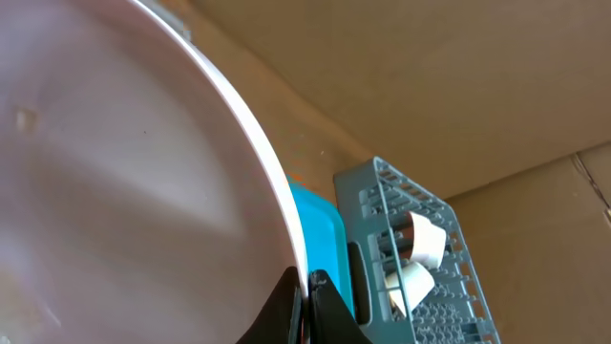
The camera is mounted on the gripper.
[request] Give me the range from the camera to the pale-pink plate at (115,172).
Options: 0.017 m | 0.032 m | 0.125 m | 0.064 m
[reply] 0.125 m
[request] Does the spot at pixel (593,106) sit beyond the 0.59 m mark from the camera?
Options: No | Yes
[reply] Yes
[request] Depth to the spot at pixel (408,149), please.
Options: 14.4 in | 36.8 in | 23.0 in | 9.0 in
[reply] 36.8 in
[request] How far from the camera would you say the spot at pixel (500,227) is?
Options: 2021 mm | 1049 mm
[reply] 1049 mm
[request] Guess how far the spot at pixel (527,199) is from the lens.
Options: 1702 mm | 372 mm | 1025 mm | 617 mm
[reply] 1025 mm
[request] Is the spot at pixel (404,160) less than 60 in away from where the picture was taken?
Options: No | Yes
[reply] Yes
